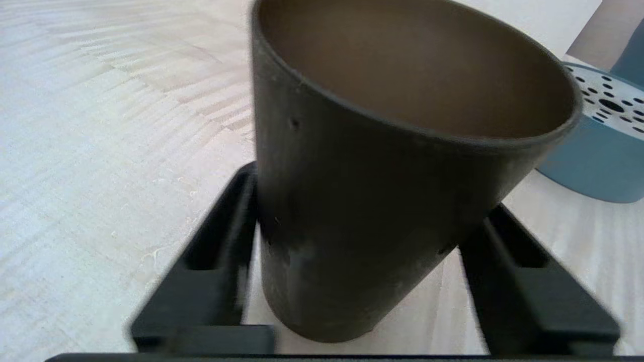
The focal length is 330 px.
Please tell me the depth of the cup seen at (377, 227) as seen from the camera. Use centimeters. 6.6 cm
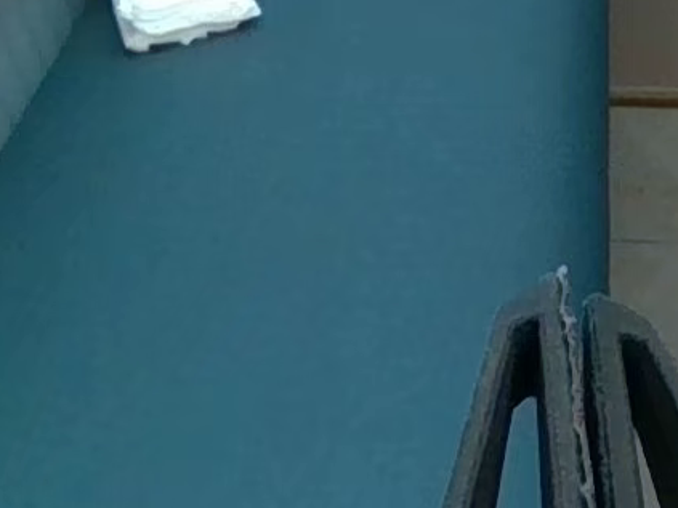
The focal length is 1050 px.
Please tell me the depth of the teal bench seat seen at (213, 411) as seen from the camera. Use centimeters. 72.2 cm
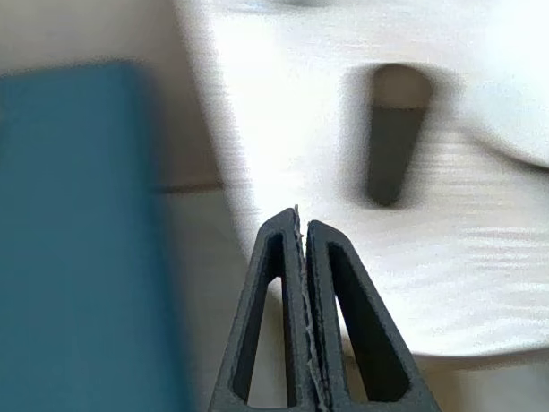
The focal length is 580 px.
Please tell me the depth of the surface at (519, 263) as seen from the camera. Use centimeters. 50.7 cm
